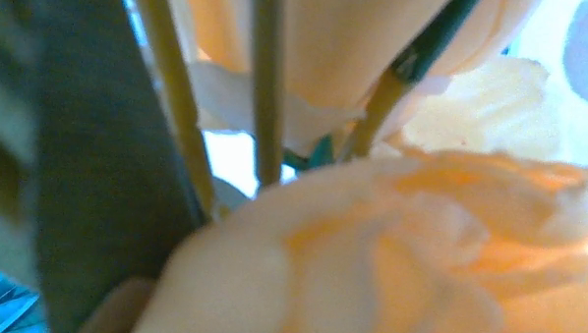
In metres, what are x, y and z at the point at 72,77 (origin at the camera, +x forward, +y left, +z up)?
(0.060, 0.032, 0.013)

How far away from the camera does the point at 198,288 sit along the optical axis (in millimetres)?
64

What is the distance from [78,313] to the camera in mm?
65

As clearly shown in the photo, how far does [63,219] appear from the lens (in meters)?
0.062

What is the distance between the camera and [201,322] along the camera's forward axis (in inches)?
2.36

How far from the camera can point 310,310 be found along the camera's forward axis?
6.2 centimetres

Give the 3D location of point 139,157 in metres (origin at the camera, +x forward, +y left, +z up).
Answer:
(0.065, 0.024, 0.001)

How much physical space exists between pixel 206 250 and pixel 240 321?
0.54 inches

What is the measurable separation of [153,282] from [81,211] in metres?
0.017

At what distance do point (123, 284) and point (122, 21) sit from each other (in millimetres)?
42

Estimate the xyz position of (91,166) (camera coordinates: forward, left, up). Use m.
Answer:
(0.062, 0.031, 0.000)

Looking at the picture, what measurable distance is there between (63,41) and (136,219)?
29 millimetres

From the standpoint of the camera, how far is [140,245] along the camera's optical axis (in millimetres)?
69

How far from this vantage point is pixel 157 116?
2.59 inches

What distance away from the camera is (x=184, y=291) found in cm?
6.4

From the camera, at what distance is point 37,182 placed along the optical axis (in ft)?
0.199
